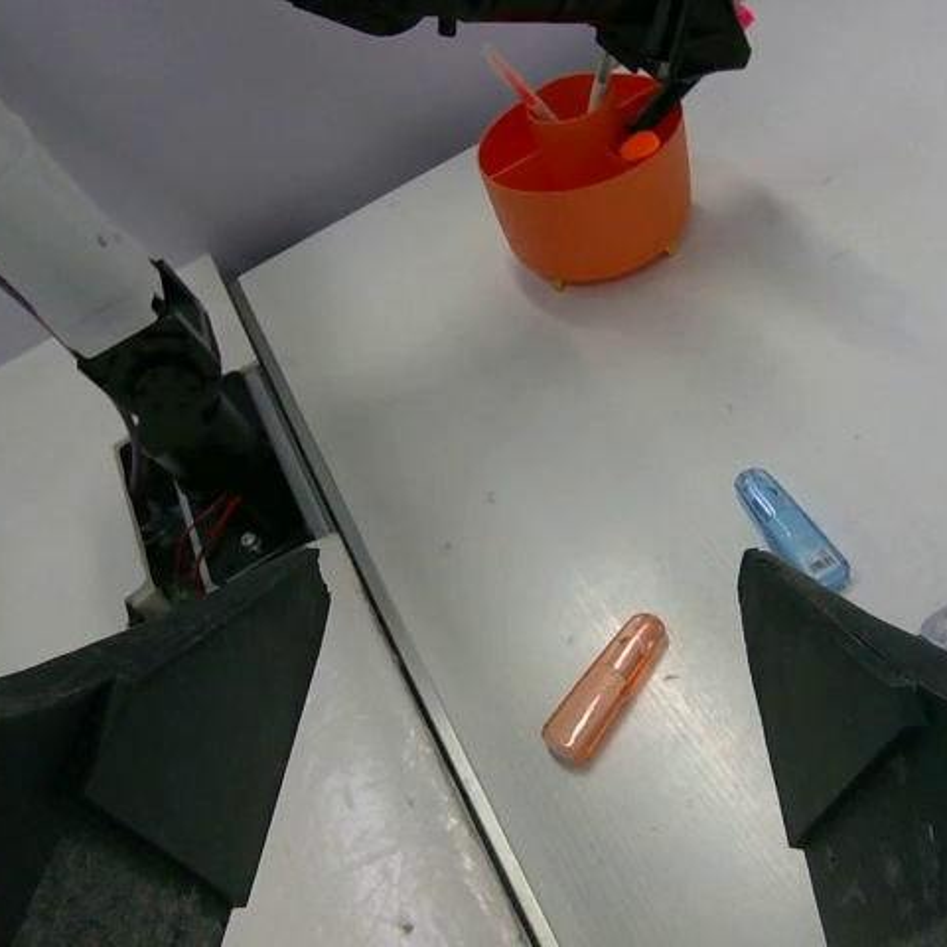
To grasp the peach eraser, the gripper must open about 0.026 m.
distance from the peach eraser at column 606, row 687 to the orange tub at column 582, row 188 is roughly 0.311 m
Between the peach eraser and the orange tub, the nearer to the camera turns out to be the peach eraser.
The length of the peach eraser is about 0.085 m.
